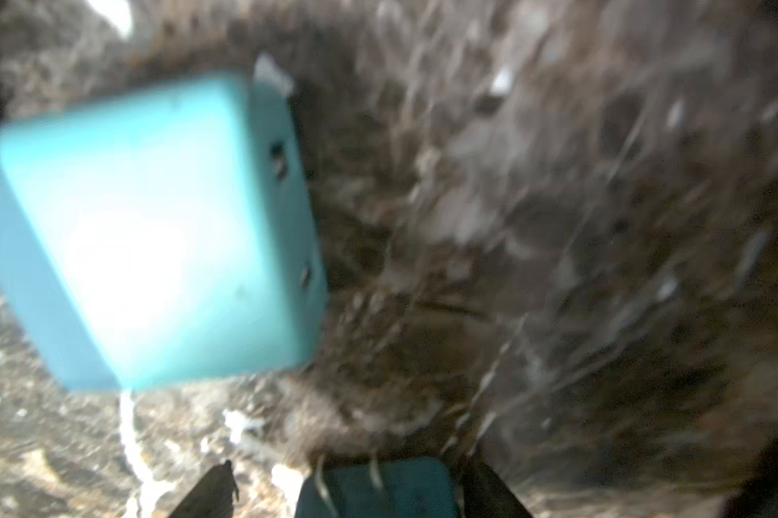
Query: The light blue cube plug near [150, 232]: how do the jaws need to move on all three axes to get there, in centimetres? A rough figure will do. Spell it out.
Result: Three centimetres left, then seven centimetres up, then two centimetres back.
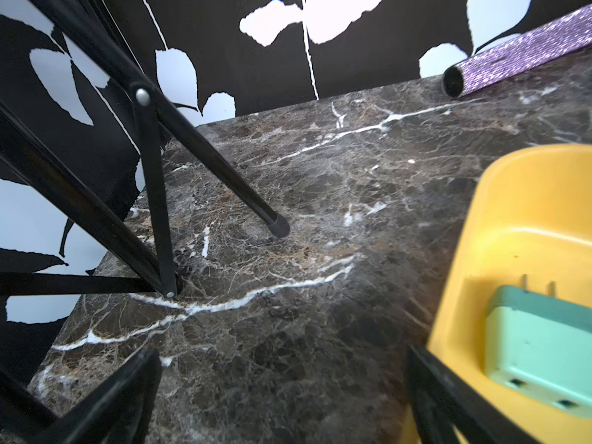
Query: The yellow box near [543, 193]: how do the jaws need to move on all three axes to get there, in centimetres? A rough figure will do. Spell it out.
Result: Nineteen centimetres right, then two centimetres up, then ten centimetres forward.
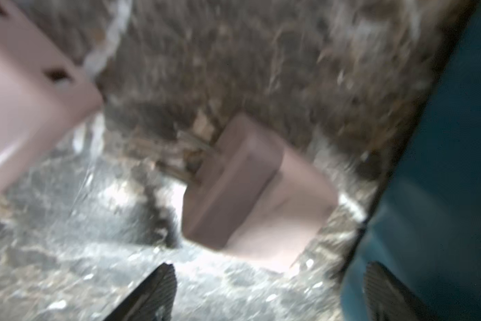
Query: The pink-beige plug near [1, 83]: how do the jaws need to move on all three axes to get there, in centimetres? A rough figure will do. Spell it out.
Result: Six centimetres left, then eight centimetres up, then one centimetre back.
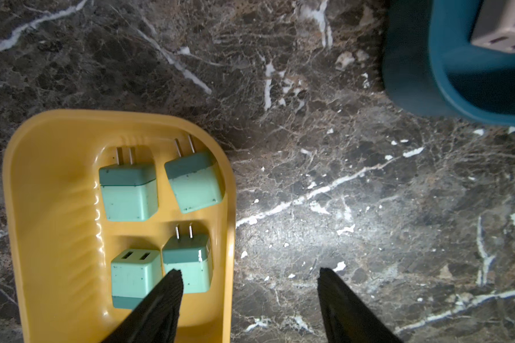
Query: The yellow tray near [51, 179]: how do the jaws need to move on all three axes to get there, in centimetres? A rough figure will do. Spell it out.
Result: Sixteen centimetres left, then one centimetre up, then eight centimetres forward.
